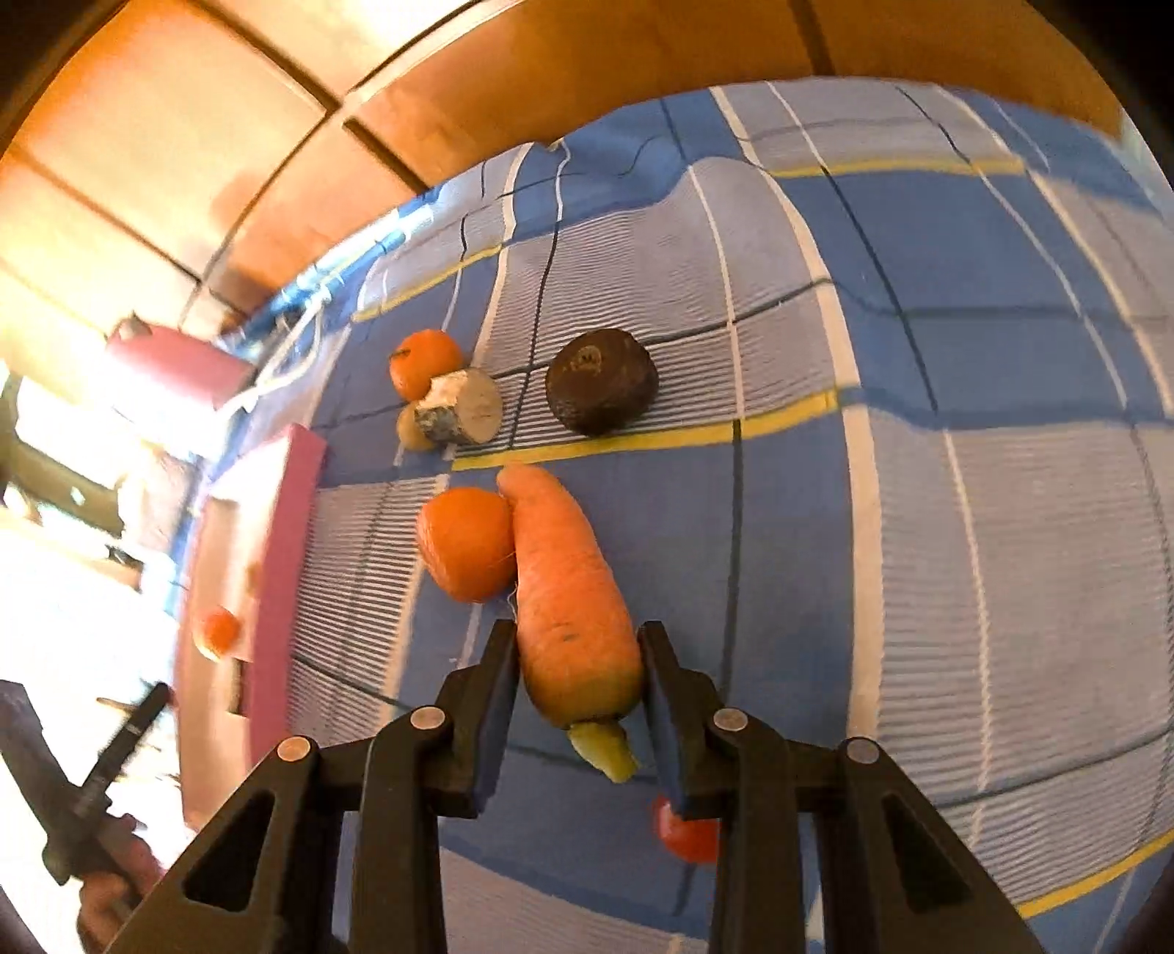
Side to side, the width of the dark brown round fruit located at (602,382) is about 4.3 cm.
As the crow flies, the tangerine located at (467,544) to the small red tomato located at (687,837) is 10.5 cm.
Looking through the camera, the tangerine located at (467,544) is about 13.8 cm away.
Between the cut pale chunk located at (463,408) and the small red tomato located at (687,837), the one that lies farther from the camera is the cut pale chunk.
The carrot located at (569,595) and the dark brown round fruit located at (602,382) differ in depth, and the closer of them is the carrot.
